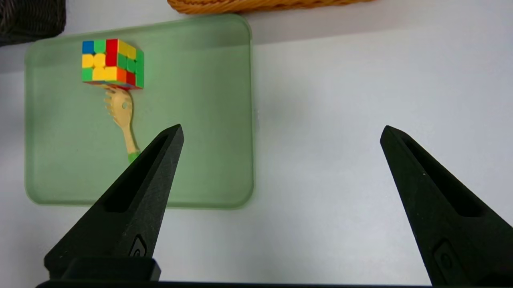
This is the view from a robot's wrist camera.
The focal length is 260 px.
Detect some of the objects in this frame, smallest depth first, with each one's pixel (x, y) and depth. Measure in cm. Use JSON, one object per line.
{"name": "colorful puzzle cube", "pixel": [113, 63], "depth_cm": 33.6}
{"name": "green tray", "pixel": [198, 70], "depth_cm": 37.2}
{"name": "wooden spaghetti spoon", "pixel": [120, 105], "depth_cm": 38.6}

